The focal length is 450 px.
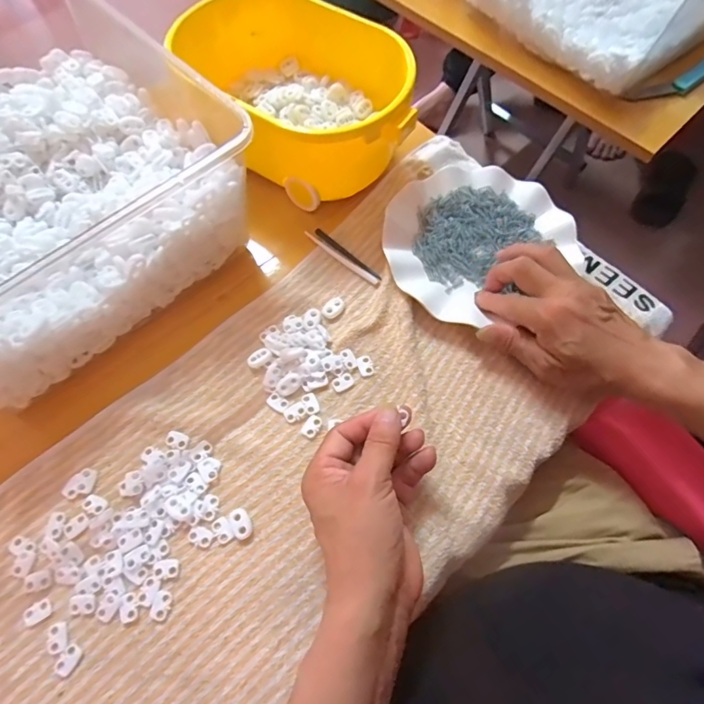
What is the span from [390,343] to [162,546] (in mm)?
243

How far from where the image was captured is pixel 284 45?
500 mm

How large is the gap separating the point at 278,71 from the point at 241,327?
303mm

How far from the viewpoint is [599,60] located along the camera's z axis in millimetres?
520

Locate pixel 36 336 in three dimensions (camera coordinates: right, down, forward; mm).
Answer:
(-224, -11, 322)

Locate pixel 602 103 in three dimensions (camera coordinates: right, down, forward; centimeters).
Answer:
(30.5, -30.3, 55.3)

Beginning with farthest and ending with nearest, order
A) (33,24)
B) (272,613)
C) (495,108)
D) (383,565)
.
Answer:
(33,24) → (495,108) → (272,613) → (383,565)

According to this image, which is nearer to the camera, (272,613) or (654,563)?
(272,613)

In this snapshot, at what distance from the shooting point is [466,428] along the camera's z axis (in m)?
0.379

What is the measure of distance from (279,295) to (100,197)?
0.550 ft

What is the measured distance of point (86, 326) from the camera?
1.158 ft

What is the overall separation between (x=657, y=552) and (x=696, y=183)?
129.6 centimetres

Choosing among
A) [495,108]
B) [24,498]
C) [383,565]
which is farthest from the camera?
[495,108]

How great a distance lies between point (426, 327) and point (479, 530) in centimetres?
17.6

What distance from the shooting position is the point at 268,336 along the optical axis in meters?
0.400

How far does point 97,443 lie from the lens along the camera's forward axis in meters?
0.375

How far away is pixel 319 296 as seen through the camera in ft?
1.405

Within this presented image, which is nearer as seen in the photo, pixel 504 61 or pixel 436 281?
pixel 436 281

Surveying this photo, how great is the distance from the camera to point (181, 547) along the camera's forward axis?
0.338m

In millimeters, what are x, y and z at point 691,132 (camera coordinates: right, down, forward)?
(898, -580, 1202)

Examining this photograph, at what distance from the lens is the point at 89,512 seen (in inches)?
13.63

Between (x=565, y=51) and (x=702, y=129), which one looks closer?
(x=565, y=51)

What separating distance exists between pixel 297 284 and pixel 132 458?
207 mm
